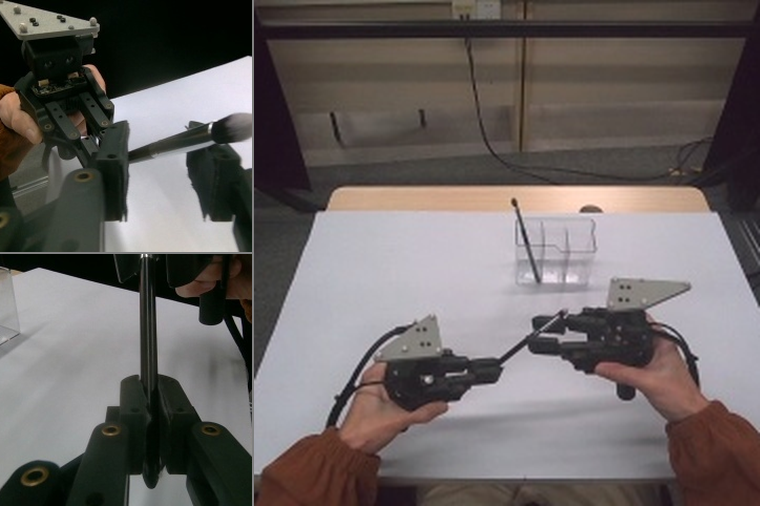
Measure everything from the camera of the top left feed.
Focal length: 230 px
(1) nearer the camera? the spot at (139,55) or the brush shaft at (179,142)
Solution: brush shaft at (179,142)
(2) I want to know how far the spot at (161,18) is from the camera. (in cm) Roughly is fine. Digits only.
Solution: 77
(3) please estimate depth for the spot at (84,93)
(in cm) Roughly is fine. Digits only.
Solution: 22
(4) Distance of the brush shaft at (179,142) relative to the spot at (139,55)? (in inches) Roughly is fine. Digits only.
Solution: 31
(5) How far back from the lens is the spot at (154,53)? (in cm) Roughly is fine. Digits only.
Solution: 83
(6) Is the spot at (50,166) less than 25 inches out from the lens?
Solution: yes
